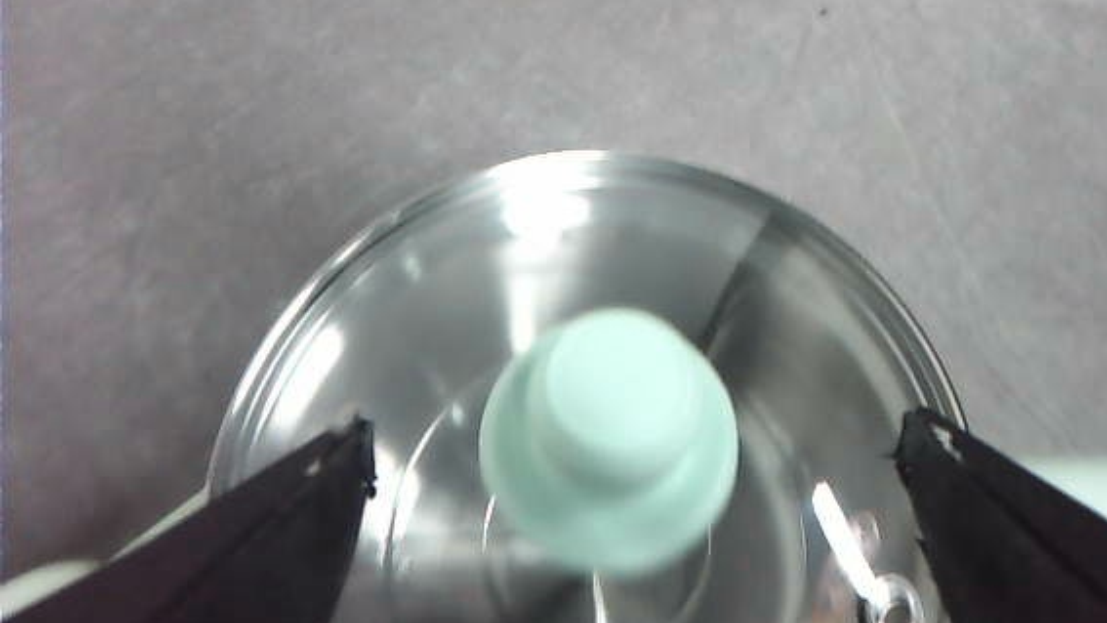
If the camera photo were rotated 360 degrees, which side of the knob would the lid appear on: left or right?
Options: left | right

left

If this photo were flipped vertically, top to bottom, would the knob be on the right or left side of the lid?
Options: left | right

right

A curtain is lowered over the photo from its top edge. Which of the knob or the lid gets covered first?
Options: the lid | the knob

the lid

